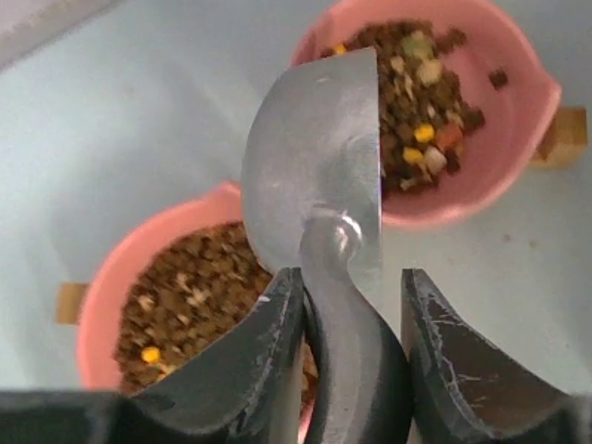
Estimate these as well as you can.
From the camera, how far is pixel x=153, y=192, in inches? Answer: Approx. 14.9 inches.
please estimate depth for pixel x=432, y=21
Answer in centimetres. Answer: Approx. 33.1 centimetres.
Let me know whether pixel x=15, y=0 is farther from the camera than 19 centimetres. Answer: Yep.
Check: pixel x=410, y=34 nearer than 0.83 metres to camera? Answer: Yep.
